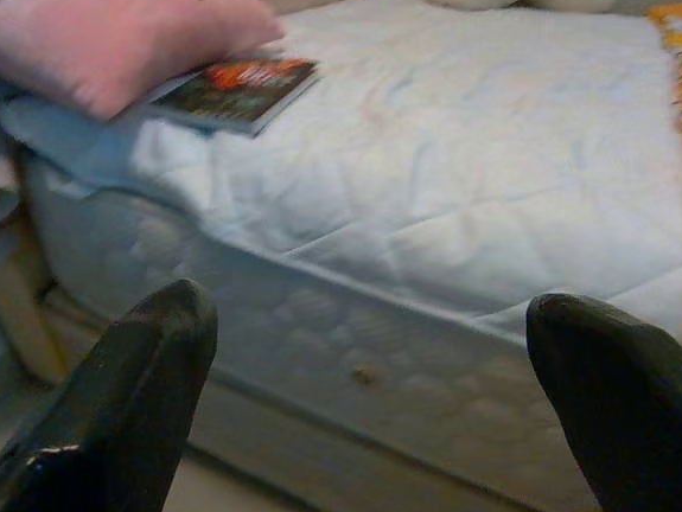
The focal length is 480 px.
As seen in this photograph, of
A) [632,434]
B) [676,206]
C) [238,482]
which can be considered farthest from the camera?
[238,482]

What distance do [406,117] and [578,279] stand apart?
0.276 m

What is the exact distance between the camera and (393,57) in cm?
79.4

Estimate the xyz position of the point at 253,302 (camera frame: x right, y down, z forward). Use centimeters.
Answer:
(-9.7, 5.2, 52.9)

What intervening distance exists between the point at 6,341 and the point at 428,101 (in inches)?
33.45

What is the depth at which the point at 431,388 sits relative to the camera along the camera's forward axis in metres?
0.468

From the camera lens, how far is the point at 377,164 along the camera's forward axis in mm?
487

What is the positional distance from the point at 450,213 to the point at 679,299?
7.39 inches

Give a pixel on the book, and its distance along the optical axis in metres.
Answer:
(236, 91), 0.593 metres

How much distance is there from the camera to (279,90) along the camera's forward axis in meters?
0.596

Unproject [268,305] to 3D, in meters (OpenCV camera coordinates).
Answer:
(-0.078, 0.054, 0.518)

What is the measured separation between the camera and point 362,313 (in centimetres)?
46.0

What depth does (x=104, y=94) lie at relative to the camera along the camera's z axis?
499mm

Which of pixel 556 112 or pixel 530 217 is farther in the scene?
pixel 556 112

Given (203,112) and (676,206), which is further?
(203,112)

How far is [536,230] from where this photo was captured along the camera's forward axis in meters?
0.416

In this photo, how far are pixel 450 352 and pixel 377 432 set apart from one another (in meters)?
0.165

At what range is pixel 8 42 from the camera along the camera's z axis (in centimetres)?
51.0
